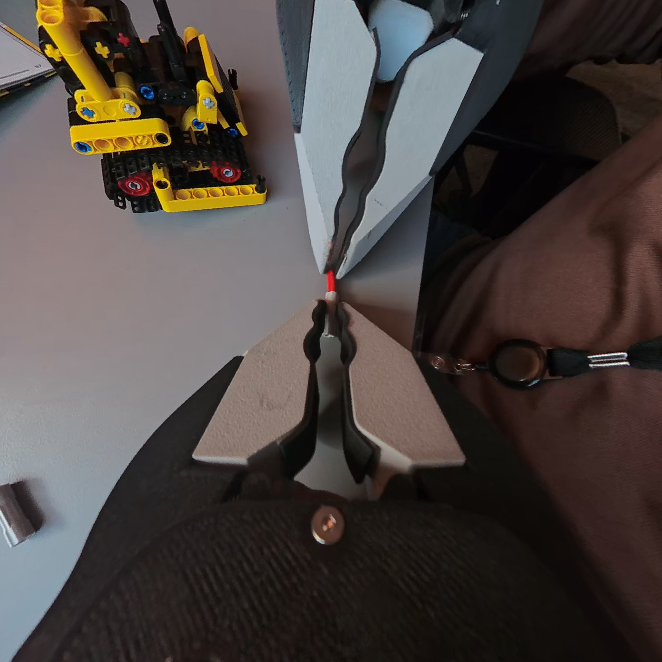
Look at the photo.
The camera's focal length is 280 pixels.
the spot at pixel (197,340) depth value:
14.3 centimetres
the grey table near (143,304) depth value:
14.4 centimetres
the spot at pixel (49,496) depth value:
12.0 centimetres
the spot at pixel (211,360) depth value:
14.1 centimetres
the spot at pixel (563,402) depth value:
15.5 centimetres
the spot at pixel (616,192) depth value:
17.3 centimetres
